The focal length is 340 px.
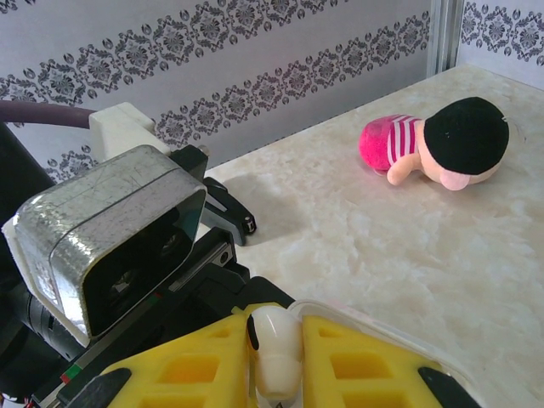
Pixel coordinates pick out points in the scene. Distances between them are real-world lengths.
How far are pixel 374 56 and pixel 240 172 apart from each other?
0.346m

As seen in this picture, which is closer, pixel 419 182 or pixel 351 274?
pixel 351 274

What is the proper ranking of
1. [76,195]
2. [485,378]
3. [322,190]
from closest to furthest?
[76,195], [485,378], [322,190]

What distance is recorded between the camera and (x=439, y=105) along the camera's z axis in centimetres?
56.5

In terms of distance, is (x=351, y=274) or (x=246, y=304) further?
(x=351, y=274)

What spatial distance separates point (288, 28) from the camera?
0.556 meters

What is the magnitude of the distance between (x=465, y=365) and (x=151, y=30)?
1.863 feet

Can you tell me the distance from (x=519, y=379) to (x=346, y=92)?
54.2cm

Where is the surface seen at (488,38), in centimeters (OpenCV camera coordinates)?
(37.7, -29.5, 57.7)

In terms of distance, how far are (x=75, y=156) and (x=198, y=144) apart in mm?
209

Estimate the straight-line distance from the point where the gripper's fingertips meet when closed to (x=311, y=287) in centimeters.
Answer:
29.3

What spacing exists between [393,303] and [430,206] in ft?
0.476

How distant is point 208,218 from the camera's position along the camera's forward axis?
1.563 ft

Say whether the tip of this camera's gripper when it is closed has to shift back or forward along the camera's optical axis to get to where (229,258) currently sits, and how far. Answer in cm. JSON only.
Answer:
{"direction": "forward", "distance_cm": 7.4}

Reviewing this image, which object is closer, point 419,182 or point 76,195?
point 76,195

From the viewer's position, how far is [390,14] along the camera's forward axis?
0.597m

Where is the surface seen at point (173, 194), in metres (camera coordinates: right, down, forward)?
(-0.025, -0.003, 0.085)

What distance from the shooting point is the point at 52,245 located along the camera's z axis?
0.230ft

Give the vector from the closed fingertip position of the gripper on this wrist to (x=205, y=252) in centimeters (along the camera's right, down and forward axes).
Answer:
(-3.1, -1.5, 6.1)

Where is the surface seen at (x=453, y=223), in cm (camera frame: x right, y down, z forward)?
(21.3, 1.8, 39.1)

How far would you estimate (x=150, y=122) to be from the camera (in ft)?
0.376

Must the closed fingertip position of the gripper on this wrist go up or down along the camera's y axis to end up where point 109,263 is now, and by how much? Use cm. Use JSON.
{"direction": "up", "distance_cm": 2.3}

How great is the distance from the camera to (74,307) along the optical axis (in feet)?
0.255

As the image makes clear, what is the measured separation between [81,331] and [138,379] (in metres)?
0.038

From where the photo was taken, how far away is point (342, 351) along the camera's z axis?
0.232 feet

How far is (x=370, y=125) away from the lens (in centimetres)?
46.4

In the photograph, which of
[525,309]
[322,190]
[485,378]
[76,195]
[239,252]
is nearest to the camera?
[76,195]
